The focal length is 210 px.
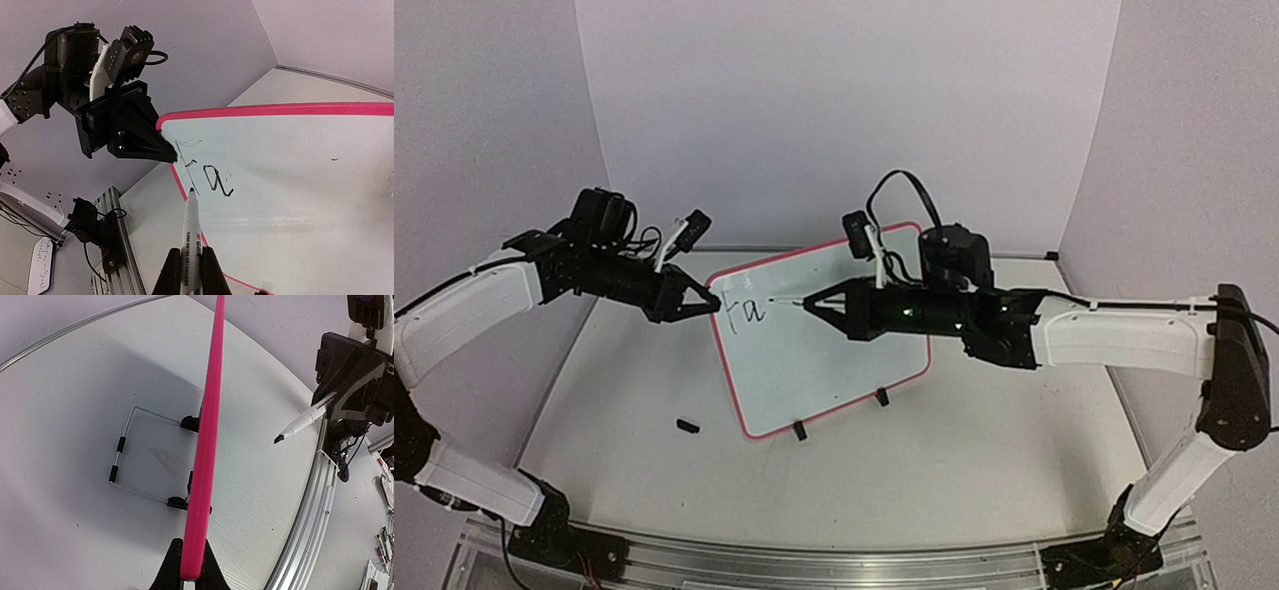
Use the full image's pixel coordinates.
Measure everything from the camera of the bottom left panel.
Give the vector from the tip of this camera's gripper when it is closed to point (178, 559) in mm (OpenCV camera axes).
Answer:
(-5, -5, -22)

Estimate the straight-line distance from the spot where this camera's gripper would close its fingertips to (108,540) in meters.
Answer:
0.243

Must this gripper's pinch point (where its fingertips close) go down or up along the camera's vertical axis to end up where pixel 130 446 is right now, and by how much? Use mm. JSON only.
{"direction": "up", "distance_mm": 37}

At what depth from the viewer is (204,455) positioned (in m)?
0.068

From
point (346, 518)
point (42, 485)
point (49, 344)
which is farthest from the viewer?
point (346, 518)

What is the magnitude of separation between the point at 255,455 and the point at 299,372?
0.466 metres

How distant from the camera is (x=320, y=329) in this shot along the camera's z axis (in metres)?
0.546

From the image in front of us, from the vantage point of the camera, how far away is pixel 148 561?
27.9 cm

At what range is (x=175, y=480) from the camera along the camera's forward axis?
35.6 cm

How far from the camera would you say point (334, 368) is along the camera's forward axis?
0.137 meters

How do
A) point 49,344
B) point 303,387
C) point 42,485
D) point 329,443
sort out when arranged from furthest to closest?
1. point 303,387
2. point 329,443
3. point 49,344
4. point 42,485

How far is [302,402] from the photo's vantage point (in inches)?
24.26

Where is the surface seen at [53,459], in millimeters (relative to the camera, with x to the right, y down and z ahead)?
(-230, 36, 296)

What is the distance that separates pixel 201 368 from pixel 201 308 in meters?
0.356

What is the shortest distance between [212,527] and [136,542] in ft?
0.432

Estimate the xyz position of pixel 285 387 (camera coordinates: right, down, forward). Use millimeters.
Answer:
(301, -165, 616)

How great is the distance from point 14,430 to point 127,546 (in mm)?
287

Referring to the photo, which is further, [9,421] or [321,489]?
[321,489]

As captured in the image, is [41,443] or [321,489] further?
[321,489]

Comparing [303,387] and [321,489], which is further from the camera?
[303,387]

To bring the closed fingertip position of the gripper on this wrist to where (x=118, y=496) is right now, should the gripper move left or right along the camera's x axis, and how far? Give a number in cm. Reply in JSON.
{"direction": "left", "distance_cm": 11.7}

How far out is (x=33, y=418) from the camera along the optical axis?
310 mm

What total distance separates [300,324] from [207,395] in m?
0.723

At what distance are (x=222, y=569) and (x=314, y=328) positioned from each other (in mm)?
742

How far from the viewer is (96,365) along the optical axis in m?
0.409

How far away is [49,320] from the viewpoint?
15.33 inches

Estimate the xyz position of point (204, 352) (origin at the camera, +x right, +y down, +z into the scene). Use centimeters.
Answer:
(3.6, -24.0, 55.1)
